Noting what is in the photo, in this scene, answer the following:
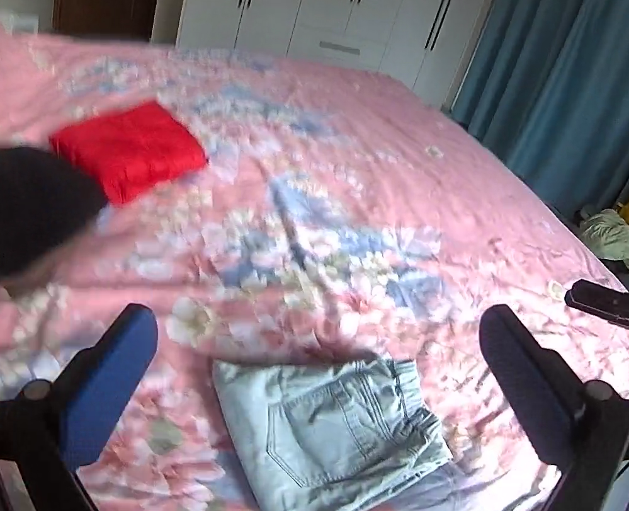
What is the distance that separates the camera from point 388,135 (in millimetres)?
1104

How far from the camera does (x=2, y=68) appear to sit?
2.319 feet

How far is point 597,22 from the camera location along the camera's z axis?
63.24 inches

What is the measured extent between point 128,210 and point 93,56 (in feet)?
2.992

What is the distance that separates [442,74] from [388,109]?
2.106 m

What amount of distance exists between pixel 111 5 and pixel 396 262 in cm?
341.0

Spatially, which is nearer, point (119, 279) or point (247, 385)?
point (247, 385)

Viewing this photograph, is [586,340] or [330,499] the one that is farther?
[586,340]

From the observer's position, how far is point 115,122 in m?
0.627

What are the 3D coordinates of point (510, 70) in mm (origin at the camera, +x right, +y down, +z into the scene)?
(1512, -1363, 2424)

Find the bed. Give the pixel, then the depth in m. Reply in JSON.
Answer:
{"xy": [449, 194], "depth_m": 0.919}

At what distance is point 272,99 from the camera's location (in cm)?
111.5

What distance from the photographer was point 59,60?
98.5 cm

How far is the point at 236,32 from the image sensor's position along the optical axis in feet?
7.250

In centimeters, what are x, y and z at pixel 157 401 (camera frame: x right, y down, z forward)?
(-17.8, 17.2, 39.7)

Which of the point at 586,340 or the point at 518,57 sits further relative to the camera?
the point at 518,57

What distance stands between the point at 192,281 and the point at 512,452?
0.516 m

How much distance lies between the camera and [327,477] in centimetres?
37.0
